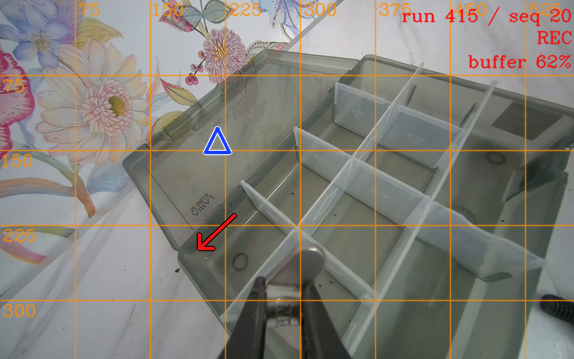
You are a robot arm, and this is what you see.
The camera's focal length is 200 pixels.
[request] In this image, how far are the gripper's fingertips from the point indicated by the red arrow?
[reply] 11.1 centimetres
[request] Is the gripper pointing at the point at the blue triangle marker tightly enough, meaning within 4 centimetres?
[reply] no
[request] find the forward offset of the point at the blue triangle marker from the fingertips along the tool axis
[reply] 21.9 centimetres
